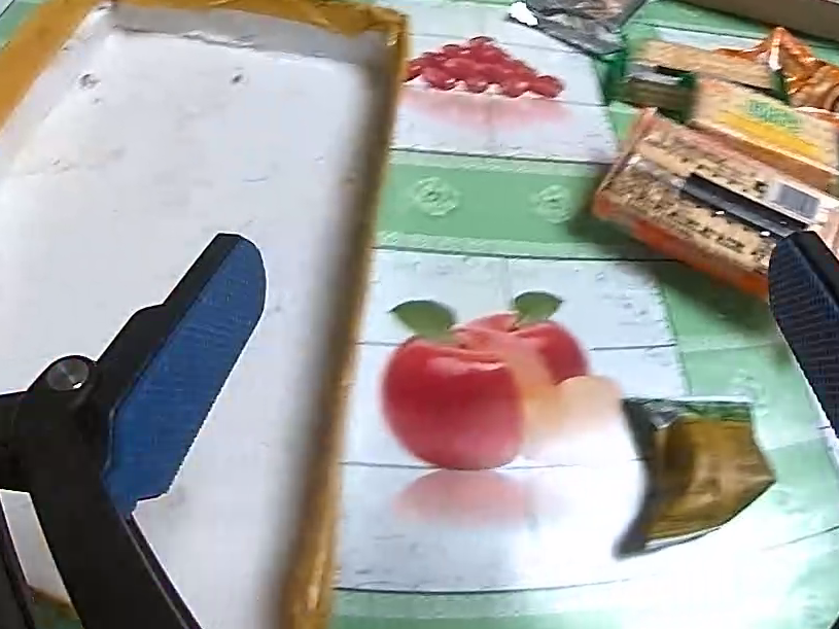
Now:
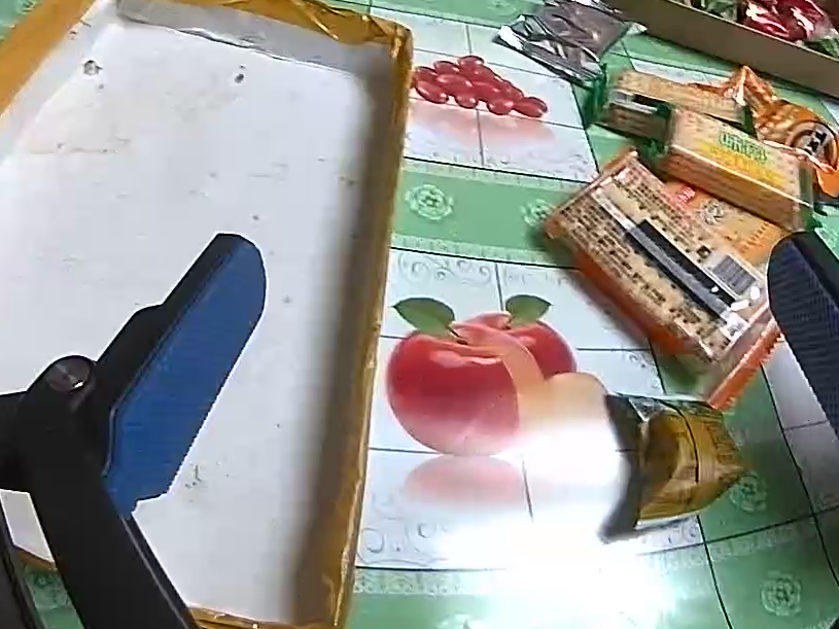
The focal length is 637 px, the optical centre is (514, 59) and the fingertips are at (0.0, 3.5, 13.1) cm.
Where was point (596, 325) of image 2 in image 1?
[613, 321]
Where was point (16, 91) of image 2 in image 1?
[10, 110]
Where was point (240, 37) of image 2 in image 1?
[236, 37]
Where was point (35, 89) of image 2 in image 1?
[30, 107]
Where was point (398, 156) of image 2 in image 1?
[390, 152]
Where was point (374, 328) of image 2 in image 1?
[357, 340]
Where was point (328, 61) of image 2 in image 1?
[327, 54]
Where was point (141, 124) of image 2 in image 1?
[137, 134]
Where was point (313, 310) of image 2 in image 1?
[306, 316]
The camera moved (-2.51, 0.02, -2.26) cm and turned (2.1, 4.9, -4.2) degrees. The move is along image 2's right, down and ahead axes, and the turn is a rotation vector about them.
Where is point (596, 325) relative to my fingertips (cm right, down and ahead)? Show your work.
Match in image 1: (613, 321)
Lens distortion: significant, but it mostly cancels in the depth
Corrected for the turn = (613, 321) rotated by (-2.1, -4.9, 4.2) degrees = (539, 351)
Shift in x = 539 - 596 = -57 px
Pixels from centre = 539 - 514 = 25 px
Depth = (focal length * move right - pixels from centre * move ahead) / shift = (637 * (-2.51) - 25 * (-2.26)) / (-57) = (-1598.87 - (-56.5)) / (-57) = -1542.37 / (-57) = 27.1 cm
Right of the camera ≈ 3.7 cm
Down from the camera ≈ 12.1 cm
From the fingertips = (right, down, depth) - fingertips = (3.7, 12.1, 27.1) - (0.0, 3.5, 13.1) = (3.7, 8.6, 14.0) cm
Between the fingers? no
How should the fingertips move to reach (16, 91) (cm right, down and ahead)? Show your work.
Match in image 1: (10, 110)
Lens distortion: too large to triangulate
Depth by eye ≈ 22.9 cm
Right of the camera ≈ -23.1 cm
Down from the camera ≈ 1.5 cm
From the fingertips = (right, down, depth) - fingertips = (-23.1, 1.5, 22.9) - (0.0, 3.5, 13.1) = (-23.1, -2.0, 9.8) cm
Between the fingers? no
